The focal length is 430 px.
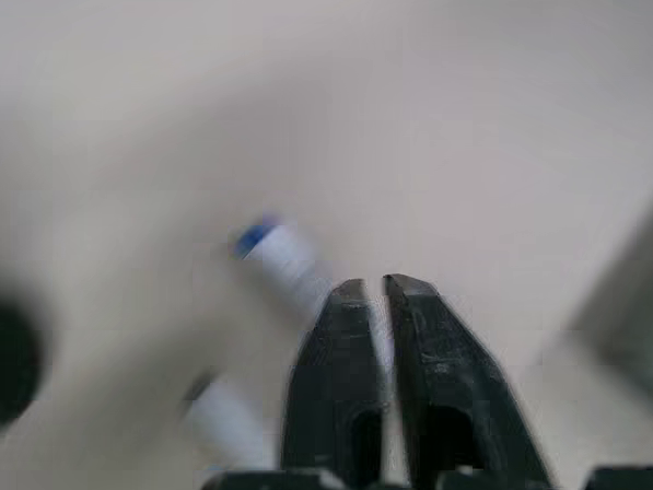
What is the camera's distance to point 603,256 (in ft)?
0.469

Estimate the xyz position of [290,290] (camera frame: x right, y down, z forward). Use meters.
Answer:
(-0.010, 0.013, 0.125)

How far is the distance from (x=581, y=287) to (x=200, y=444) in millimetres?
126

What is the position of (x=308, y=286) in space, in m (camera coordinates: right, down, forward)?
(-0.005, 0.012, 0.126)

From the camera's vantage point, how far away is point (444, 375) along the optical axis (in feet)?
0.213

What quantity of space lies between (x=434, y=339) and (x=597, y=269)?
10.1 centimetres

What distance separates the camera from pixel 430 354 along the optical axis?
68 mm

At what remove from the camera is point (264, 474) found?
0.172ft

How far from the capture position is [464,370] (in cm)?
6.6

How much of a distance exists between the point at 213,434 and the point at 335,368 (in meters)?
0.063

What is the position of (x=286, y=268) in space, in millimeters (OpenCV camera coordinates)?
(-12, 7, 128)

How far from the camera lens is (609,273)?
14.0cm

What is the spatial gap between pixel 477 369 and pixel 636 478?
2.3cm

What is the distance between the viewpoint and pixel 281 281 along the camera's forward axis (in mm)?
127

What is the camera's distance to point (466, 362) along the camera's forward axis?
6.7cm

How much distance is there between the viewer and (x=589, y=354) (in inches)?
5.17
